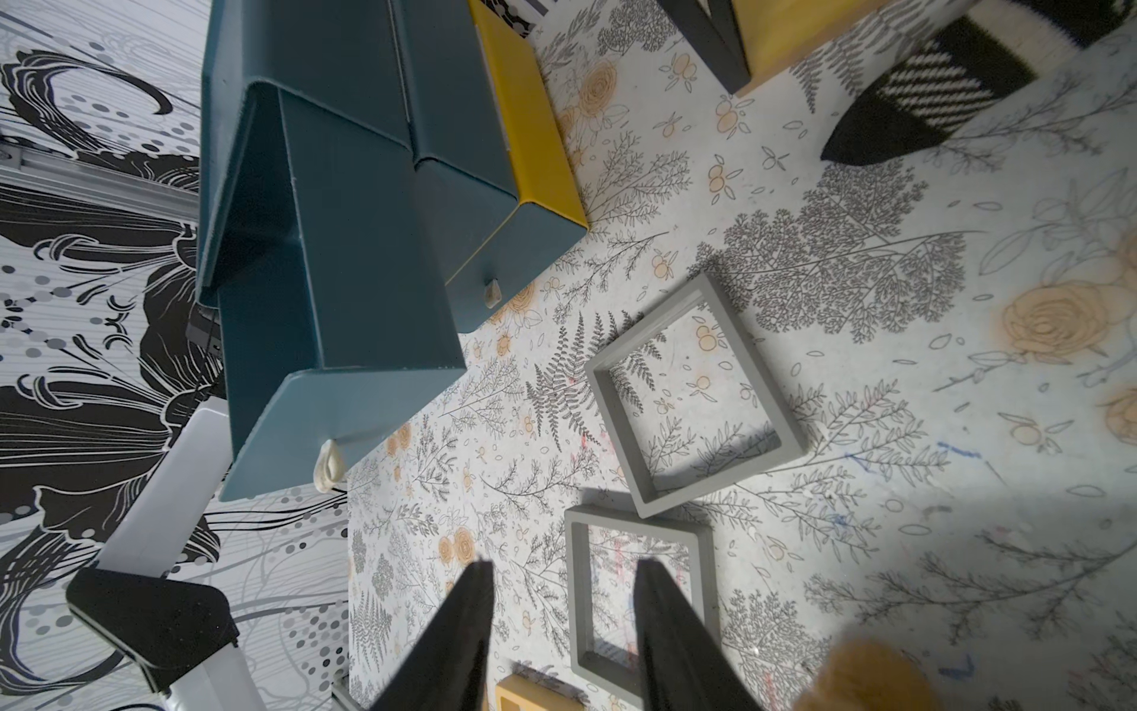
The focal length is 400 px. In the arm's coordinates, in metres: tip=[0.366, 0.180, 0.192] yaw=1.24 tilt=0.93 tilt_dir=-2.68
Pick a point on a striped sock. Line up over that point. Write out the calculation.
Striped sock: at (1012, 38)
Where the gripper would land: (786, 488)
Error right in the picture ≈ 0.099 m
Error up in the picture ≈ 0.170 m
Picture right, in the arm's axes = (cos(yaw), sin(yaw)) = (cos(1.24), sin(1.24)) = (0.325, 0.946)
Picture up, in the arm's axes = (-sin(yaw), cos(yaw)) = (-0.946, 0.325)
Move = error right * picture right + error up * picture up = 0.099 * (0.325, 0.946) + 0.170 * (-0.946, 0.325) = (-0.129, 0.149) m
Target = tip + move = (0.366, 0.180) + (-0.129, 0.149) = (0.237, 0.329) m
Length of the move = sqrt((-0.129)^2 + 0.149^2) = 0.197 m
Lined up already (within 0.02 m)? 0.197 >= 0.02, so no
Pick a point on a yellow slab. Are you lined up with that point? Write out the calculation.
Yellow slab: at (783, 28)
Where the gripper would land: (786, 488)
Error right in the picture ≈ 0.021 m
Error up in the picture ≈ 0.238 m
Picture right, in the arm's axes = (cos(yaw), sin(yaw)) = (cos(1.24), sin(1.24)) = (0.325, 0.946)
Picture up, in the arm's axes = (-sin(yaw), cos(yaw)) = (-0.946, 0.325)
Move = error right * picture right + error up * picture up = 0.021 * (0.325, 0.946) + 0.238 * (-0.946, 0.325) = (-0.218, 0.097) m
Target = tip + move = (0.366, 0.180) + (-0.218, 0.097) = (0.148, 0.277) m
Length of the move = sqrt((-0.218)^2 + 0.097^2) = 0.239 m
Lined up (within 0.02 m)? 0.239 >= 0.02, so no
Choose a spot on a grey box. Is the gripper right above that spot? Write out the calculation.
Grey box: at (700, 290)
Where the gripper would land: (786, 488)
Error right in the picture ≈ -0.032 m
Error up in the picture ≈ 0.106 m
Picture right, in the arm's axes = (cos(yaw), sin(yaw)) = (cos(1.24), sin(1.24)) = (0.325, 0.946)
Picture up, in the arm's axes = (-sin(yaw), cos(yaw)) = (-0.946, 0.325)
Move = error right * picture right + error up * picture up = -0.032 * (0.325, 0.946) + 0.106 * (-0.946, 0.325) = (-0.111, 0.004) m
Target = tip + move = (0.366, 0.180) + (-0.111, 0.004) = (0.255, 0.184) m
Length of the move = sqrt((-0.111)^2 + 0.004^2) = 0.111 m
Lined up (within 0.02 m)? 0.111 >= 0.02, so no
